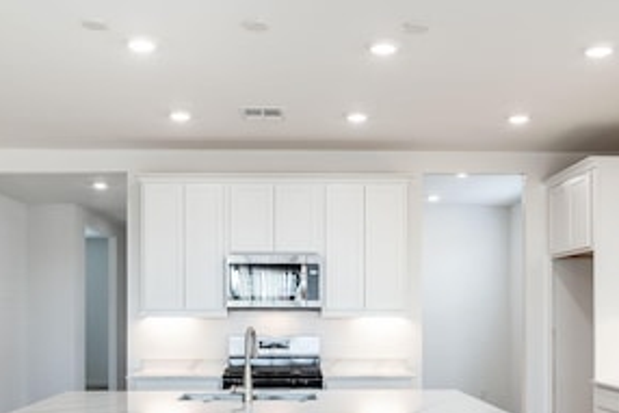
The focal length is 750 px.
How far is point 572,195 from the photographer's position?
18.8ft

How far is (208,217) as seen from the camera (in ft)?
19.3

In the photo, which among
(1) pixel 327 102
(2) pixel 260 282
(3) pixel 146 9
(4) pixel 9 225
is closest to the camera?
(3) pixel 146 9

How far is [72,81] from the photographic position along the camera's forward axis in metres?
4.43

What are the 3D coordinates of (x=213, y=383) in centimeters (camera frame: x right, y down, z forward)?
(-75, 138, 569)

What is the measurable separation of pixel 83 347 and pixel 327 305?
16.0ft

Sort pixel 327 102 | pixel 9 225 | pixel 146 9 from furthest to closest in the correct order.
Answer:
1. pixel 9 225
2. pixel 327 102
3. pixel 146 9

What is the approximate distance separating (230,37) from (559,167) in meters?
3.68

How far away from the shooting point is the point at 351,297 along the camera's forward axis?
5.85 meters

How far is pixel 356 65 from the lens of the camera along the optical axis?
4.15m

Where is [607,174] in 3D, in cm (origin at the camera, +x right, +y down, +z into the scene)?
(208, -21, 532)

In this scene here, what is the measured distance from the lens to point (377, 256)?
589cm

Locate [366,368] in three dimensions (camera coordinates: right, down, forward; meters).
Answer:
(0.46, 1.31, 5.93)

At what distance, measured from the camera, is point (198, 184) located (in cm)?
593

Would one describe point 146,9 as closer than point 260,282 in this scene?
Yes

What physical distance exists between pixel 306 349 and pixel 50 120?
103 inches

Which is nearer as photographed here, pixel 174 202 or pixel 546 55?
pixel 546 55

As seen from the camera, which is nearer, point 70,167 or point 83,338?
point 70,167

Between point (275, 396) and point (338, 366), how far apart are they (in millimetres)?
1487

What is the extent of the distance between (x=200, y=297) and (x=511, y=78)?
2848 millimetres

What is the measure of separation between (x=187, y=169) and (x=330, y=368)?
6.64 ft

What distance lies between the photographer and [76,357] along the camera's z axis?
923 cm

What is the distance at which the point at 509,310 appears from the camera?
8.96 metres
